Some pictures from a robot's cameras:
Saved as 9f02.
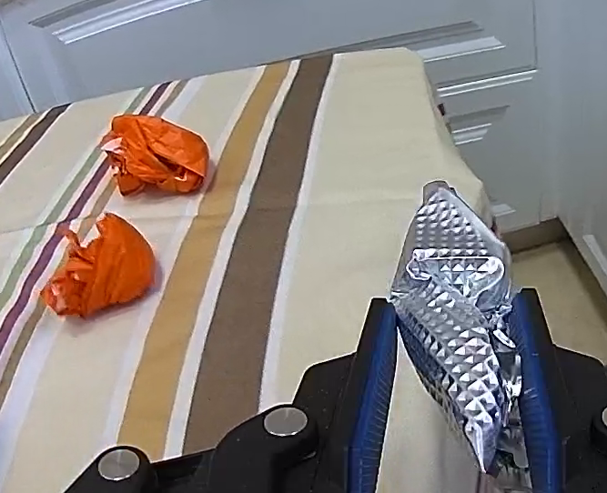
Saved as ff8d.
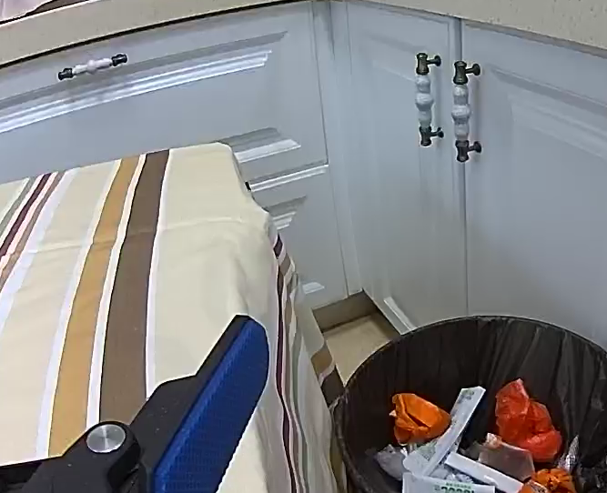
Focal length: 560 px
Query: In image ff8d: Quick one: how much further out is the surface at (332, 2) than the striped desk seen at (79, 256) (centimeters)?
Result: 45.5
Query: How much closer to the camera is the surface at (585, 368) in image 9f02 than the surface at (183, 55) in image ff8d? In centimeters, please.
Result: 78.9
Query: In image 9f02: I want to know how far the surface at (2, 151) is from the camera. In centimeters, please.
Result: 49.3
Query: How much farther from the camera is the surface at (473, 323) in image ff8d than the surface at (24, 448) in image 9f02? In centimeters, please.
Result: 35.1
